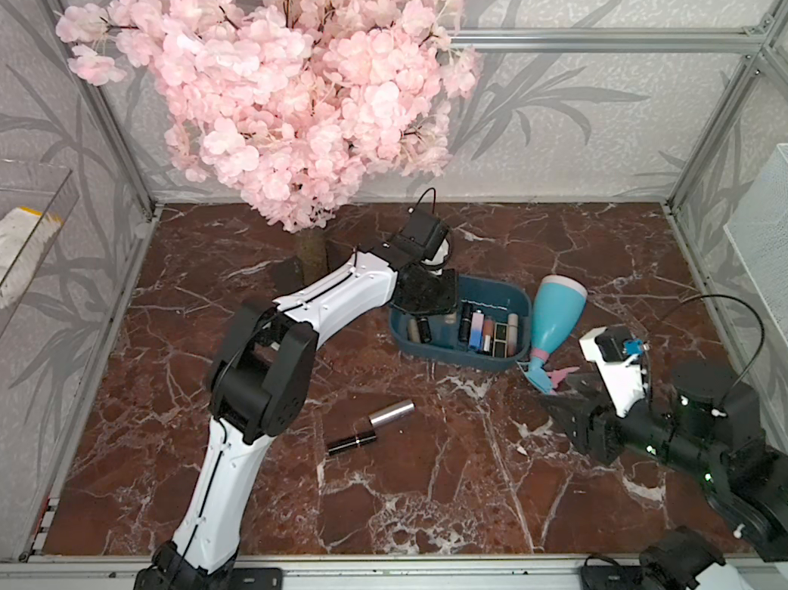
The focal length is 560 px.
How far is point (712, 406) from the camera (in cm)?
50.9
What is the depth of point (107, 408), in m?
0.93
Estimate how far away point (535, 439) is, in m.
0.90
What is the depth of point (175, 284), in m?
1.10
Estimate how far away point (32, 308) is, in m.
0.90
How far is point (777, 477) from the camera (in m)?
0.49
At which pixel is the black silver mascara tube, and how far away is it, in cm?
(358, 440), 87.5 cm
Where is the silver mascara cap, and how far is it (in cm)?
(401, 410), 91.0 cm
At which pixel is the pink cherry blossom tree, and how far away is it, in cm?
(299, 80), 68.0 cm
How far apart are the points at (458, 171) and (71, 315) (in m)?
0.81
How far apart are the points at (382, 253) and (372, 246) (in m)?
0.02
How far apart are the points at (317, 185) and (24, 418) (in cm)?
60.1
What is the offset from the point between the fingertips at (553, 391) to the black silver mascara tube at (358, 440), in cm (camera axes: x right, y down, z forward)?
-25.5, 12.1, 17.1
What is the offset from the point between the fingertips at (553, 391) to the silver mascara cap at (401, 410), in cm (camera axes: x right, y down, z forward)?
-18.7, 8.3, 20.6
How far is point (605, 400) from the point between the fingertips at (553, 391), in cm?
10.4
